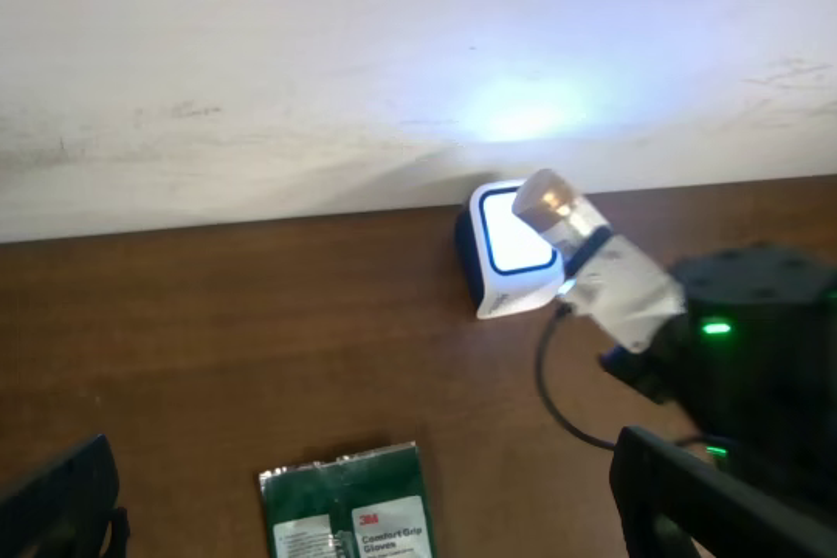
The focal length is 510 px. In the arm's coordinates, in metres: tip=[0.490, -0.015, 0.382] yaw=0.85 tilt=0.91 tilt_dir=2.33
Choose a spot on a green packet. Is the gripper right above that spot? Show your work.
Green packet: pixel (346, 506)
Where the gripper would land: (313, 507)
Gap right in the picture ≈ 0.028 m
Gap up in the picture ≈ 0.001 m
Picture right, in the arm's axes = (cos(yaw), sin(yaw)) = (cos(0.85), sin(0.85)) = (0.660, 0.751)
Picture up, in the arm's axes = (-sin(yaw), cos(yaw)) = (-0.751, 0.660)
Move = gap right × picture right + gap up × picture up = 0.028 × (0.660, 0.751) + 0.001 × (-0.751, 0.660) = (0.018, 0.022) m
New position = tip + move = (0.490, -0.015) + (0.018, 0.022) = (0.508, 0.007) m
Length of the move = √(0.018² + 0.022²) = 0.028 m
Lined up (within 0.02 m)? 0.028 ≥ 0.02, so no
